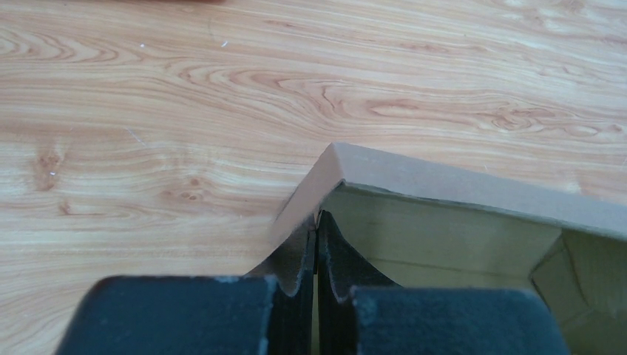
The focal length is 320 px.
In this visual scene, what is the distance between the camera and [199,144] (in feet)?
0.77

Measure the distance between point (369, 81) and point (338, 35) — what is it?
5.8 centimetres

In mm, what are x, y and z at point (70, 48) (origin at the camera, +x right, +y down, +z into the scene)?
(-189, -100, 240)

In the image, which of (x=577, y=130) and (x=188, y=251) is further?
(x=577, y=130)

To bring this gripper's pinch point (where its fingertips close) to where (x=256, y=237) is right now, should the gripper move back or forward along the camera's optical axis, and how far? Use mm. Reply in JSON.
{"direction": "forward", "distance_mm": 67}

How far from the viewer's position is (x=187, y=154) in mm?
228

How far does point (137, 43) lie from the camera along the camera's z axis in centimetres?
25.4

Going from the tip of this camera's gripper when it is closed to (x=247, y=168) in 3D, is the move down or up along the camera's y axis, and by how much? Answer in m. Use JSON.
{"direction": "up", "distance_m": 0.026}

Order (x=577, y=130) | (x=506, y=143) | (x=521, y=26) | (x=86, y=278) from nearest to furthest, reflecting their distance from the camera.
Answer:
(x=86, y=278) < (x=506, y=143) < (x=577, y=130) < (x=521, y=26)

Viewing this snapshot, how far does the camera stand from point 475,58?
13.25 inches

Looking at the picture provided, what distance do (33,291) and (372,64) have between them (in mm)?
298

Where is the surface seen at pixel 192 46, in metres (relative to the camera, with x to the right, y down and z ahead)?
(-0.106, -0.112, 0.265)

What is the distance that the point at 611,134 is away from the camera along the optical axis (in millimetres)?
337

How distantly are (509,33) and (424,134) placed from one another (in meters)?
0.20

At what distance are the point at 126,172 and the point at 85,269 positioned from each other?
0.212 ft

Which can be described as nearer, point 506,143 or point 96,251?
point 96,251

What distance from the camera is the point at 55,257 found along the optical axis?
7.35 inches

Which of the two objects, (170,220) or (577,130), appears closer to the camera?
(170,220)

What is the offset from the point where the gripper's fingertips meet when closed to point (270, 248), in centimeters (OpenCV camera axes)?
(-3.2, 2.9, 6.6)

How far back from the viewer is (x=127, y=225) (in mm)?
202

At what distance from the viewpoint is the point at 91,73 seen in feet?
0.77

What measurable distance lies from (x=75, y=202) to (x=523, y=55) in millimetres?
443

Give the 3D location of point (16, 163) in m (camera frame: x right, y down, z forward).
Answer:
(-0.193, -0.011, 0.202)

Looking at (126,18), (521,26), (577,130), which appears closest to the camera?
(126,18)

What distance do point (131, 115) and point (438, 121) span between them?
0.25 metres

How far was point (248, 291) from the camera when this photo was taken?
33 mm

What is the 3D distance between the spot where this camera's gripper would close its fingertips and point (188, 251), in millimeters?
102
